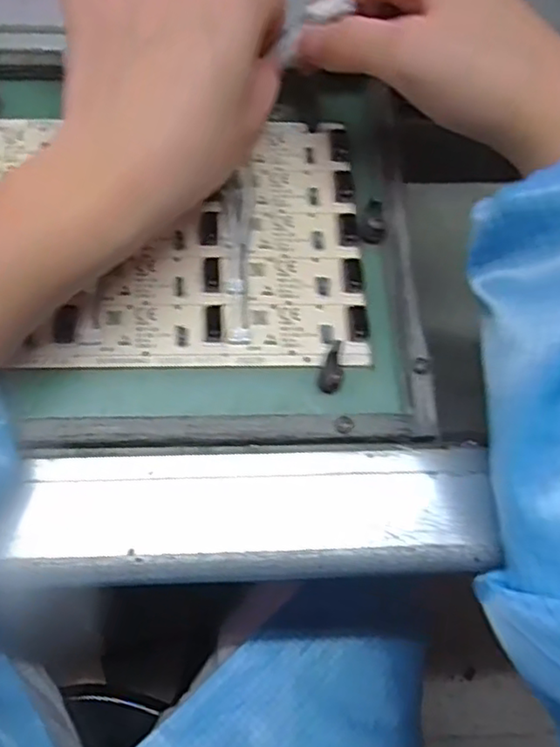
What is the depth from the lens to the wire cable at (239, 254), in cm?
29.4
